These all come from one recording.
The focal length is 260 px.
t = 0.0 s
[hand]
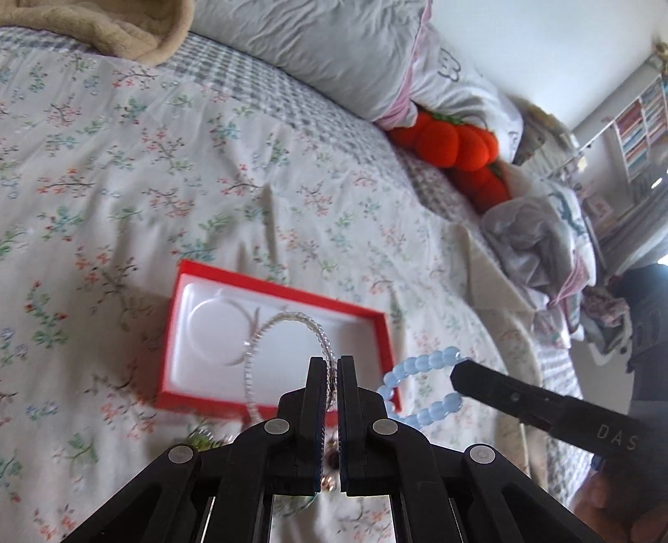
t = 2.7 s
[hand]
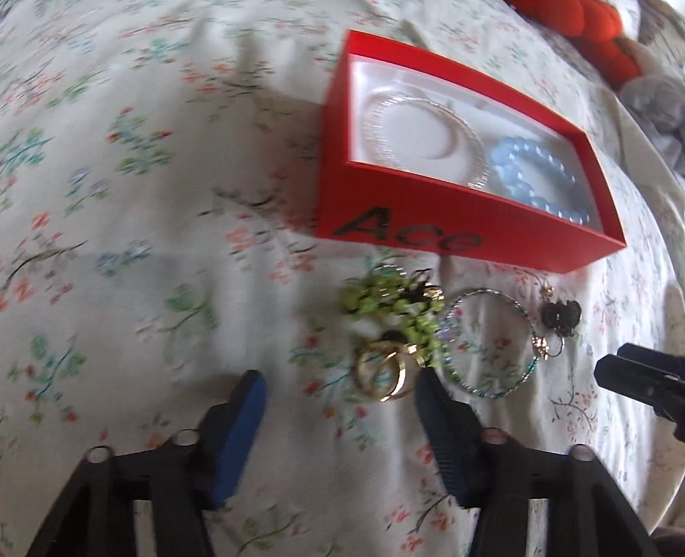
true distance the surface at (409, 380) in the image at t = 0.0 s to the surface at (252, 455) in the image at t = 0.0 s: 29.8 centimeters.
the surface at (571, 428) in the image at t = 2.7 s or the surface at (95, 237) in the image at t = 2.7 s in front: The surface at (95, 237) in the image at t = 2.7 s.
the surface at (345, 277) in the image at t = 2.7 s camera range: 14.3 centimeters.
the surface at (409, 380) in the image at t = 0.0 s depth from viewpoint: 33.7 centimeters.
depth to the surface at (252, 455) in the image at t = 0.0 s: 6.8 centimeters.
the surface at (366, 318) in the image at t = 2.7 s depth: 13.9 centimeters.
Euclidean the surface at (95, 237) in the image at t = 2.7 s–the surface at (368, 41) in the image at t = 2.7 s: 15.9 centimeters.
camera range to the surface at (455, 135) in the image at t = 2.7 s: 14.7 centimeters.
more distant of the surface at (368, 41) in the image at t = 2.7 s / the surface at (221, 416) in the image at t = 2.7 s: The surface at (368, 41) in the image at t = 2.7 s.
